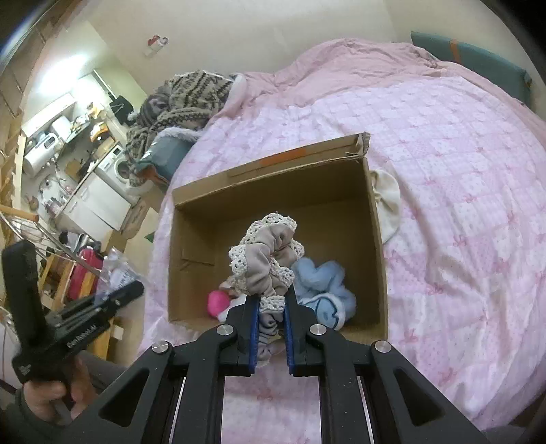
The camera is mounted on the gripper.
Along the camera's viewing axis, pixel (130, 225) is 217.4cm out.
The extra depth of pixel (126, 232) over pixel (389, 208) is 183.7cm.
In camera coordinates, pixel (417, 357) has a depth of 16.6cm.
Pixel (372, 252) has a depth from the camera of 25.7cm.
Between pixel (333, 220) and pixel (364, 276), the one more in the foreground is pixel (364, 276).
